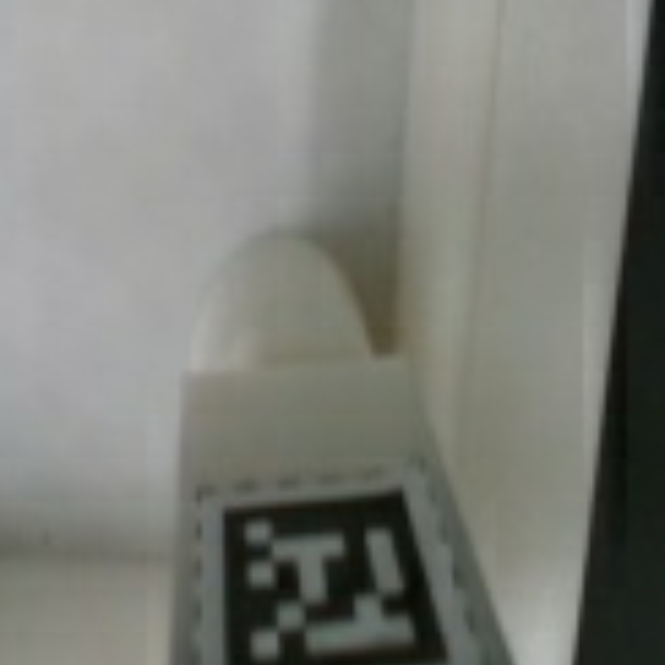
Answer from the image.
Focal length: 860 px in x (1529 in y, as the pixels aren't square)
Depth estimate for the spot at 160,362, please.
I'd say 15 centimetres.
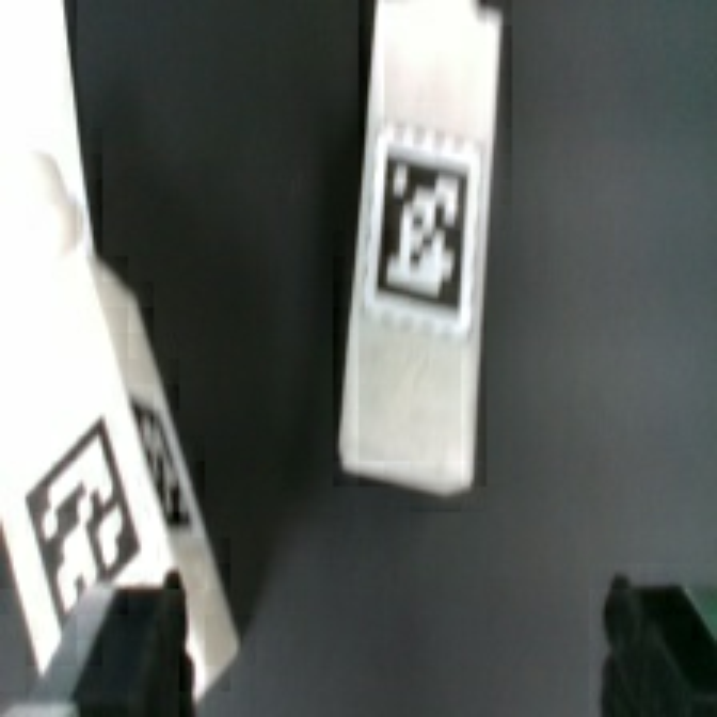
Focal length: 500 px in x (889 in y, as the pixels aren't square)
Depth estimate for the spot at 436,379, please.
I'd say 11 centimetres.
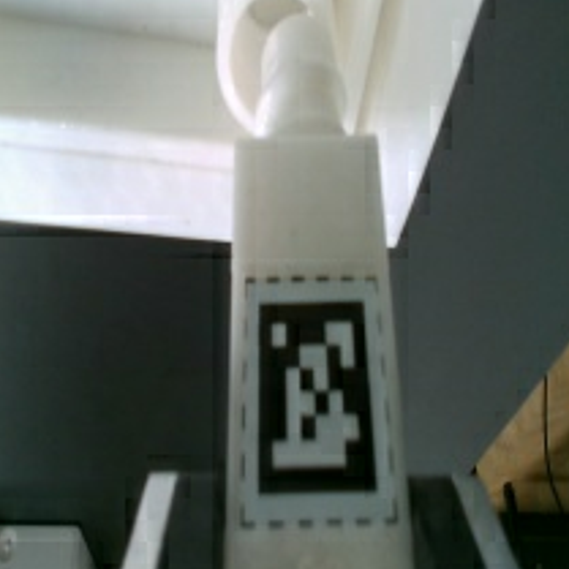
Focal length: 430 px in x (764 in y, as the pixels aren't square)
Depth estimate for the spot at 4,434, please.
I'd say 28 centimetres.
